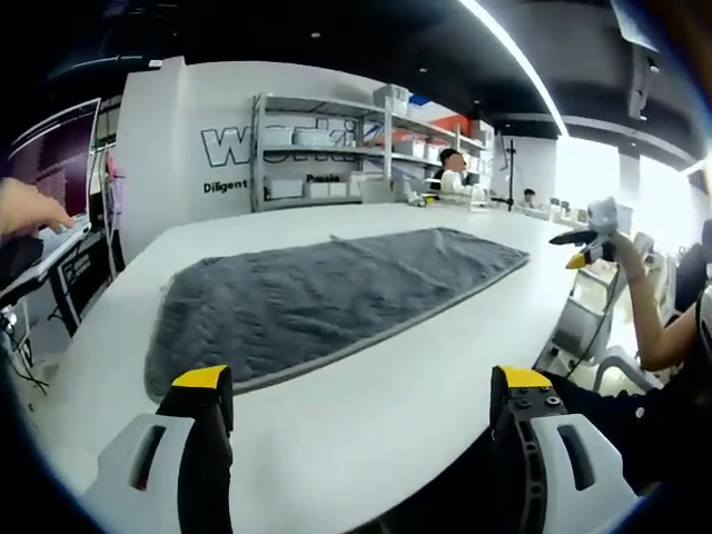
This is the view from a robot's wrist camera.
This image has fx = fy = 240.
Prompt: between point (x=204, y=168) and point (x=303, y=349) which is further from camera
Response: Point (x=204, y=168)

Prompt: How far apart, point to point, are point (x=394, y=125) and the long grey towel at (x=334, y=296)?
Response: Approximately 3.58 m

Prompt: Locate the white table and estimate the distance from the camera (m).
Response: (x=391, y=412), 0.14 m

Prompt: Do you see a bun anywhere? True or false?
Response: False

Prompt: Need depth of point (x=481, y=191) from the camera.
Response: Approximately 1.32 m

